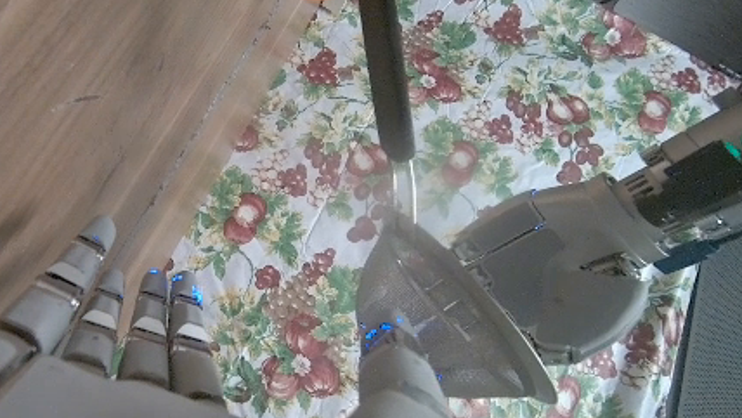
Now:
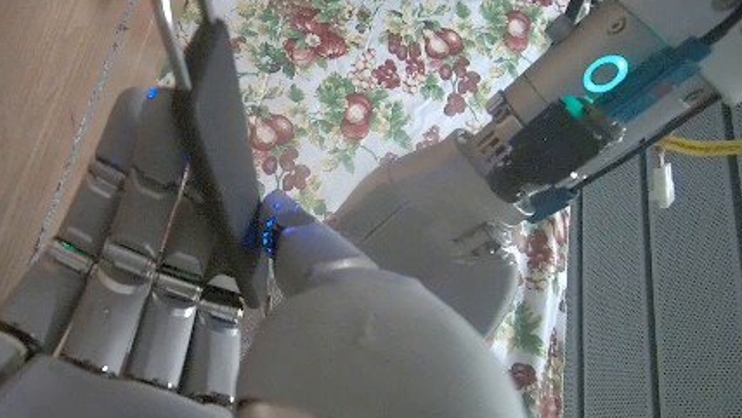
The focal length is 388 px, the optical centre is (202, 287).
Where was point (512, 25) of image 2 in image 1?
[649, 105]
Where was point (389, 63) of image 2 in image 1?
[504, 118]
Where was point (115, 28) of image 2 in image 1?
[260, 24]
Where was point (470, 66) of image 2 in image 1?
[594, 138]
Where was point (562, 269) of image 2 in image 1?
[667, 373]
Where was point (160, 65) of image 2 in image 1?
[273, 77]
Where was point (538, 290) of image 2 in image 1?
[634, 387]
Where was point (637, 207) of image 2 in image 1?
out of view
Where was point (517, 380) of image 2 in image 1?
out of view
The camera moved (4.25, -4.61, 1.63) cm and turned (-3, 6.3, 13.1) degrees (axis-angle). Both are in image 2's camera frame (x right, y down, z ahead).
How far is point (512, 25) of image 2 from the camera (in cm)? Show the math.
Same point in image 1: (649, 105)
Lens distortion: small, but non-square pixels can throw off triangulation
Depth ≈ 81.3 cm
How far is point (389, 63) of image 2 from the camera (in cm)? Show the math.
Same point in image 1: (504, 118)
Lens distortion: small, but non-square pixels can throw off triangulation
Depth ≈ 77.0 cm
